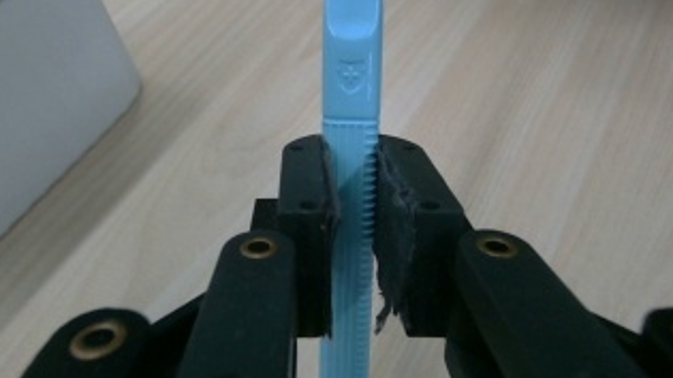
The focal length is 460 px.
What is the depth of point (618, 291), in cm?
17.9
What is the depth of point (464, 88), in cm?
24.0
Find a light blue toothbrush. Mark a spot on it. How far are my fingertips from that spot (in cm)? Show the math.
Where the fingertips would meet: at (354, 167), depth ≈ 11.2 cm
Light blue toothbrush: at (351, 45), depth ≈ 8.9 cm
Forward = object depth - fingertip depth = 8.9 - 11.2 = -2.3 cm
Right of the fingertips ≈ -0.3 cm
Down from the fingertips ≈ -2.5 cm
Straight-line distance = √(forward² + right² + down²) = √((-2.3)² + (-0.3)² + (-2.5)²) = 3.4 cm
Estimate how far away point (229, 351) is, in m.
0.051
